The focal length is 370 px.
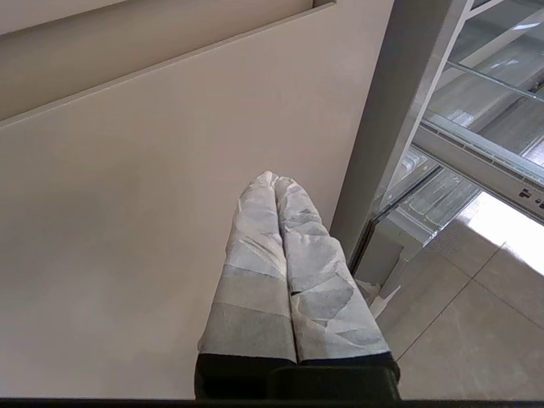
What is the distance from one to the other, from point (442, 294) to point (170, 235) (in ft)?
4.038

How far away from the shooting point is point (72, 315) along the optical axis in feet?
0.658

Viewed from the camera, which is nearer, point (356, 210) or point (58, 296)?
point (58, 296)

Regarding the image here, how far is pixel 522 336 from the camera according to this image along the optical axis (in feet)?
3.848

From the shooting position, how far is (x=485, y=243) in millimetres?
1400

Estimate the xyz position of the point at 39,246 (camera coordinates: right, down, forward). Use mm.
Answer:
(-105, 19, 159)

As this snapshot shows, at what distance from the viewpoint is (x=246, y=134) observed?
0.714 ft

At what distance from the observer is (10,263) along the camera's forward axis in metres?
0.153

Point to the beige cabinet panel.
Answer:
[77,215]

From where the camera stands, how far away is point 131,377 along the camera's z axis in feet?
0.922

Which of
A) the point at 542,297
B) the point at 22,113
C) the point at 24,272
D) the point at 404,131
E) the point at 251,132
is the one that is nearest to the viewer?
the point at 22,113

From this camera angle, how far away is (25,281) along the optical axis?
0.537 ft

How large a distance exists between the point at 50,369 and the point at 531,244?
5.234 feet

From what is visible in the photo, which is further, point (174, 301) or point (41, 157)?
point (174, 301)

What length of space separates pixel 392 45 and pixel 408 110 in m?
0.059

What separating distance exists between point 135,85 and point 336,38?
136mm

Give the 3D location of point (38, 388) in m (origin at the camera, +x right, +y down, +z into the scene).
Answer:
(-0.143, 0.113, 0.214)

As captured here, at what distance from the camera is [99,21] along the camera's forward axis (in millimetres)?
135
